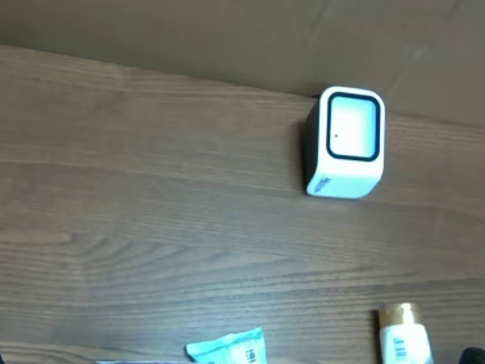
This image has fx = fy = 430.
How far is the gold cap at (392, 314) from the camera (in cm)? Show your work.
Real size ≈ 4.5 cm
Opposite edges: (378, 316), (417, 312)
Size in pixels = √((417 - 378)² + (316 - 312)²) = 39 px
Distance from the camera = focal length · real size / size in pixels = 430 · 4.5 / 39 = 49.6 cm
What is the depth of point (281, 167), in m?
0.581
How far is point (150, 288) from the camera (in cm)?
48.4
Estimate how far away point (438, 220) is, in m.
0.602
